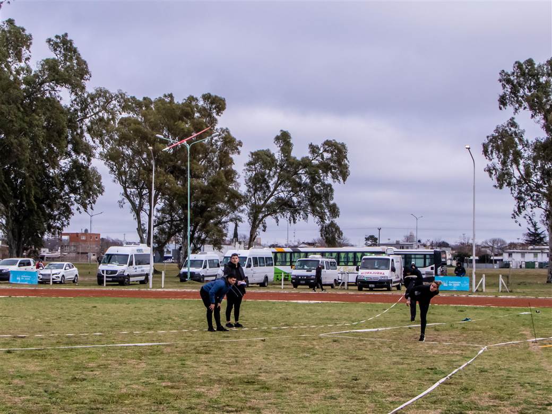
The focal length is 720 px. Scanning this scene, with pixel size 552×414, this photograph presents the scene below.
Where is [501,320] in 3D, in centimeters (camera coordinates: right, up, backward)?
(662, -332, -2102)

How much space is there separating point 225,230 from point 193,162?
22.5 feet

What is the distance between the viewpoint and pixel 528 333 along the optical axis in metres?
17.4

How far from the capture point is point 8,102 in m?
52.0

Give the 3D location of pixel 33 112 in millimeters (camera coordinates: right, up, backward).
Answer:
(-18525, 7187, -54656)

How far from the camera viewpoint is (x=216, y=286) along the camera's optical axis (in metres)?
15.9

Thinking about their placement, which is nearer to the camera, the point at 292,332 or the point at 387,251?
the point at 292,332

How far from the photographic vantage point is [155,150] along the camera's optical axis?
64000 millimetres

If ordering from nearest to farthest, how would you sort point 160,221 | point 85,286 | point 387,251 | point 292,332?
point 292,332 → point 85,286 → point 387,251 → point 160,221

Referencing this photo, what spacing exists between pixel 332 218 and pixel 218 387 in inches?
2410

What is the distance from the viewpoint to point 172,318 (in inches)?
799

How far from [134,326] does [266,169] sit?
53.2 meters

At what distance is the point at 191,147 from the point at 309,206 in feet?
42.5

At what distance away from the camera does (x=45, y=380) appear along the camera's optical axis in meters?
9.68

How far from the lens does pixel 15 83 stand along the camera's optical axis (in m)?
52.6

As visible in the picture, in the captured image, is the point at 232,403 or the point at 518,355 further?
the point at 518,355

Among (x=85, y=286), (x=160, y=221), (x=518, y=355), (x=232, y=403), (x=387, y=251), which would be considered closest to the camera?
(x=232, y=403)

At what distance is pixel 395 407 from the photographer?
27.2 feet

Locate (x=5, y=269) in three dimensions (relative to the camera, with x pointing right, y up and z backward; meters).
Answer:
(-18.96, -4.37, -50.22)

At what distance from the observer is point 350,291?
42.2 m

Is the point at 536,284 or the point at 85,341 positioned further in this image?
the point at 536,284

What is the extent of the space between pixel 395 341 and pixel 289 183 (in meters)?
54.9

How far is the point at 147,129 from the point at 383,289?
2811cm
